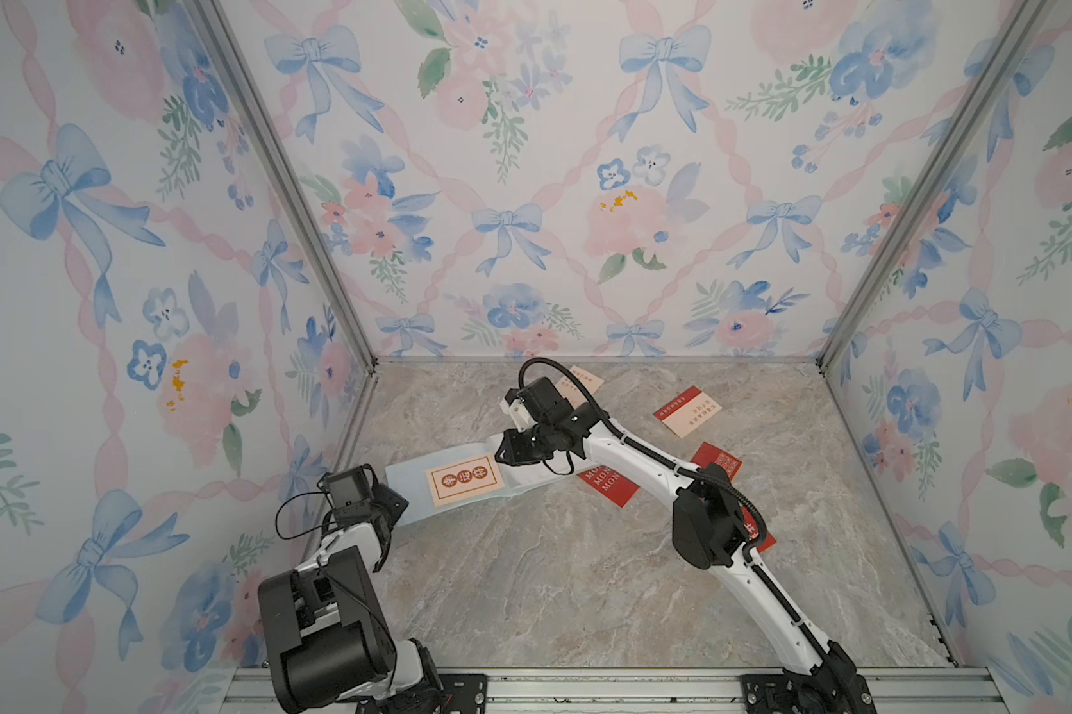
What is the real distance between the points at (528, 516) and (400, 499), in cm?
25.0
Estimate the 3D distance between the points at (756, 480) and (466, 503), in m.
0.606
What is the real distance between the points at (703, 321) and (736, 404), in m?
0.220
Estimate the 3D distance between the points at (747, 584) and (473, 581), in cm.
48.3
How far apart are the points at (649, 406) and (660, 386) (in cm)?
6.8
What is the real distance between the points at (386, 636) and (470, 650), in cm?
37.2
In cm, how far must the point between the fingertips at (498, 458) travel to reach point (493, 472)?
4.6
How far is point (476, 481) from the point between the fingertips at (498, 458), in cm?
6.9
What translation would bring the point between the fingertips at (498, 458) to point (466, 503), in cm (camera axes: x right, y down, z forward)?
-6.2, 8.8, -1.3
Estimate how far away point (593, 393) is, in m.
1.164
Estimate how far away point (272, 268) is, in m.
0.877
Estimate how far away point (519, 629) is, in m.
0.827
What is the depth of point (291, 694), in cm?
42.3
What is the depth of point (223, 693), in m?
0.762
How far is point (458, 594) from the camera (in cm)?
86.6
